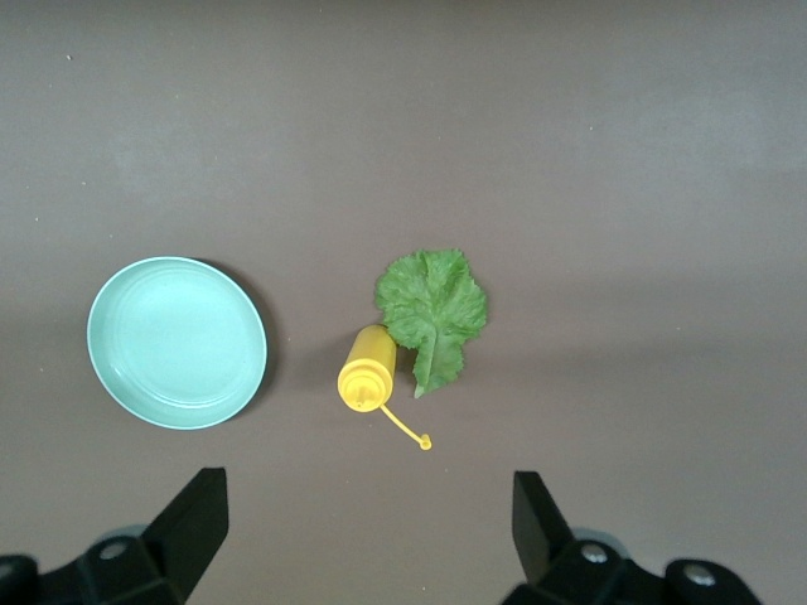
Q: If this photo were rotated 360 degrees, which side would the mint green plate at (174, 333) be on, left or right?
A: Left
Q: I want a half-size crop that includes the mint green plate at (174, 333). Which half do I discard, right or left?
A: Right
